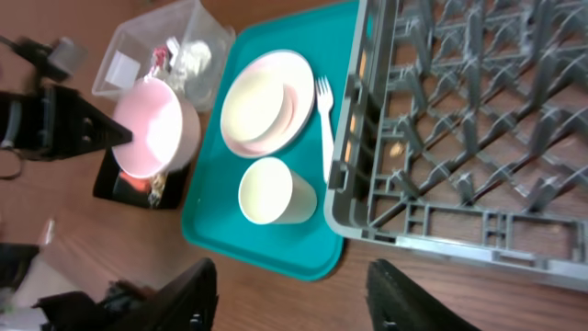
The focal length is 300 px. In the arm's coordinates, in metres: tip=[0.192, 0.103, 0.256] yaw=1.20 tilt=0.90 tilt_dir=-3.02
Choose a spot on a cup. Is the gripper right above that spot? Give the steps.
Cup: at (277, 193)
Spot straight below the gripper: (422, 269)
Offset right in the image ≈ -0.131 m
Offset up in the image ≈ 0.081 m
Image right, in the arm's axes = (cos(yaw), sin(yaw)) = (cos(1.20), sin(1.20)) = (0.362, 0.932)
Image up, in the arm's axes = (-sin(yaw), cos(yaw)) = (-0.932, 0.362)
Move = offset right × image right + offset up × image up = -0.131 × (0.362, 0.932) + 0.081 × (-0.932, 0.362) = (-0.123, -0.093) m
New position = tip + move = (0.192, 0.103) + (-0.123, -0.093) = (0.069, 0.010) m
Length of the move = √((-0.123)² + (-0.093)²) = 0.154 m
Lined up (within 0.02 m)? 0.154 ≥ 0.02, so no
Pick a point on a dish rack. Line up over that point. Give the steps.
Dish rack: at (470, 142)
Spot straight below the gripper: (422, 269)
Offset right in the image ≈ 0.066 m
Offset up in the image ≈ 0.112 m
Image right, in the arm's axes = (cos(yaw), sin(yaw)) = (cos(1.20), sin(1.20)) = (0.362, 0.932)
Image up, in the arm's axes = (-sin(yaw), cos(yaw)) = (-0.932, 0.362)
Move = offset right × image right + offset up × image up = 0.066 × (0.362, 0.932) + 0.112 × (-0.932, 0.362) = (-0.080, 0.102) m
New position = tip + move = (0.192, 0.103) + (-0.080, 0.102) = (0.112, 0.205) m
Length of the move = √((-0.080)² + 0.102²) = 0.130 m
Already lined up (within 0.02 m)? 0.130 ≥ 0.02, so no
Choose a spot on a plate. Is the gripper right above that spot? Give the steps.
Plate: at (282, 62)
Spot straight below the gripper: (422, 269)
Offset right in the image ≈ -0.168 m
Offset up in the image ≈ 0.317 m
Image right, in the arm's axes = (cos(yaw), sin(yaw)) = (cos(1.20), sin(1.20)) = (0.362, 0.932)
Image up, in the arm's axes = (-sin(yaw), cos(yaw)) = (-0.932, 0.362)
Move = offset right × image right + offset up × image up = -0.168 × (0.362, 0.932) + 0.317 × (-0.932, 0.362) = (-0.356, -0.042) m
New position = tip + move = (0.192, 0.103) + (-0.356, -0.042) = (-0.164, 0.061) m
Length of the move = √((-0.356)² + (-0.042)²) = 0.358 m
Lined up (within 0.02 m)? 0.358 ≥ 0.02, so no
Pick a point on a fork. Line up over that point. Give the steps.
Fork: at (323, 87)
Spot straight below the gripper: (422, 269)
Offset right in the image ≈ -0.102 m
Offset up in the image ≈ 0.253 m
Image right, in the arm's axes = (cos(yaw), sin(yaw)) = (cos(1.20), sin(1.20)) = (0.362, 0.932)
Image up, in the arm's axes = (-sin(yaw), cos(yaw)) = (-0.932, 0.362)
Move = offset right × image right + offset up × image up = -0.102 × (0.362, 0.932) + 0.253 × (-0.932, 0.362) = (-0.273, -0.003) m
New position = tip + move = (0.192, 0.103) + (-0.273, -0.003) = (-0.081, 0.100) m
Length of the move = √((-0.273)² + (-0.003)²) = 0.273 m
Already lined up (within 0.02 m)? 0.273 ≥ 0.02, so no
